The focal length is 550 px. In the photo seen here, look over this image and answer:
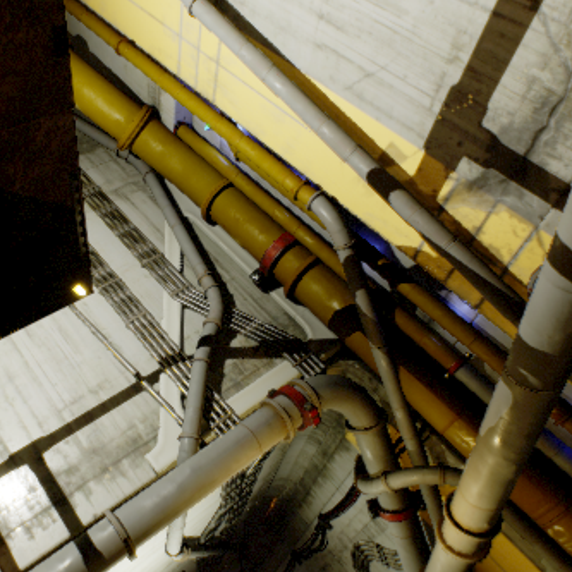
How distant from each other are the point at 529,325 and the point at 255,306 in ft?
16.2

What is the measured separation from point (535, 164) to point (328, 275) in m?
3.64

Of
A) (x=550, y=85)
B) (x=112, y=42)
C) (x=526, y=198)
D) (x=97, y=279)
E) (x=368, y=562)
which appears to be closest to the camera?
(x=550, y=85)

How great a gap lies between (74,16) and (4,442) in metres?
7.78

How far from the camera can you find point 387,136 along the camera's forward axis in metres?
6.71

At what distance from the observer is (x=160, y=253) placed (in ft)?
30.7

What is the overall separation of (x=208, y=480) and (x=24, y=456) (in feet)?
8.20

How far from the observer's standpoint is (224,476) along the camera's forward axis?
678cm

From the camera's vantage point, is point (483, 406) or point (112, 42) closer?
point (483, 406)

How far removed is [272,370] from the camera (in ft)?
27.5

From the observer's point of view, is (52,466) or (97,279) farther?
(97,279)

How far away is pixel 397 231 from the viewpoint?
7.23m

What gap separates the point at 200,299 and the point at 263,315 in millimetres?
1087

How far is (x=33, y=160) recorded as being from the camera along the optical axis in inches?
143

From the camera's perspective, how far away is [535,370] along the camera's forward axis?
17.0ft

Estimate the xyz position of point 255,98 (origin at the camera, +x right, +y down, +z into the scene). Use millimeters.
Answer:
(-507, -2690, 8016)

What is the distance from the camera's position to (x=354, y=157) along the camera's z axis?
257 inches

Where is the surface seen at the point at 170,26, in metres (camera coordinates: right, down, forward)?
(-1.88, -4.12, 8.66)

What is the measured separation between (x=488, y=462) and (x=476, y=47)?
4126mm

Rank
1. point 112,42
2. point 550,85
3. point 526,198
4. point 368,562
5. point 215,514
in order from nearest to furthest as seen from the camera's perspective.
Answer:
point 550,85 < point 526,198 < point 112,42 < point 215,514 < point 368,562

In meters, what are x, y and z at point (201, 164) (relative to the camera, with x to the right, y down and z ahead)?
(-1.58, -2.19, 9.83)

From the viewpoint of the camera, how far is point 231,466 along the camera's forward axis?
6828 millimetres

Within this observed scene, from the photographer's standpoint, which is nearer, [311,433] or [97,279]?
[97,279]
